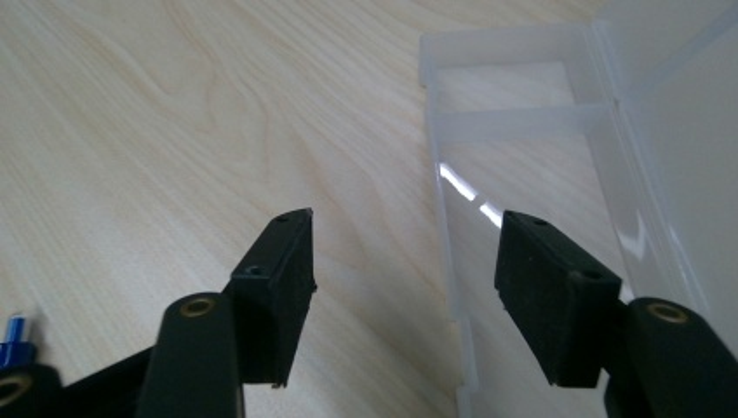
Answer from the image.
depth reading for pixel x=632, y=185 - 151 mm
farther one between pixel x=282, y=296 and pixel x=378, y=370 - Pixel x=378, y=370
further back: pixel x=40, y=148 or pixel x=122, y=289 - Pixel x=40, y=148
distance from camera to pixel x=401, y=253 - 148 mm
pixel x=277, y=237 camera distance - 85 mm
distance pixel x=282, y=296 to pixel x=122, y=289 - 109 mm
